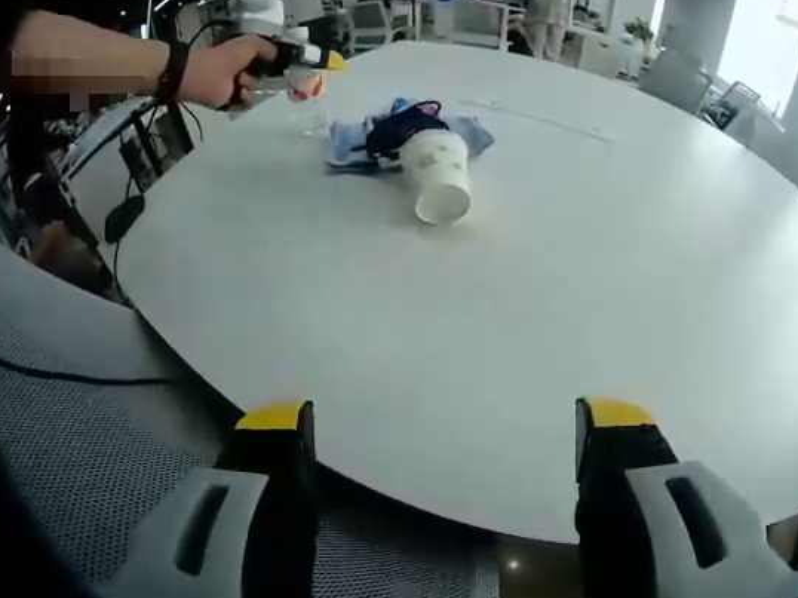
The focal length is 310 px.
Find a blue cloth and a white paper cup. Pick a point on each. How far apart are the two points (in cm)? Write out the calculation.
Blue cloth: pixel (346, 135), depth: about 38.7 cm
White paper cup: pixel (435, 153), depth: about 28.3 cm
Offset across the image: about 14.5 cm
Depth offset = 38.7 - 28.3 = 10.4 cm
Total distance = sqrt(offset across the image^2 + depth offset^2) = sqrt(14.5^2 + 10.4^2) = 17.8 cm
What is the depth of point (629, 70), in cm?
209.0
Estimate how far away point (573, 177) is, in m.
0.375
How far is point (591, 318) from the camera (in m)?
0.242
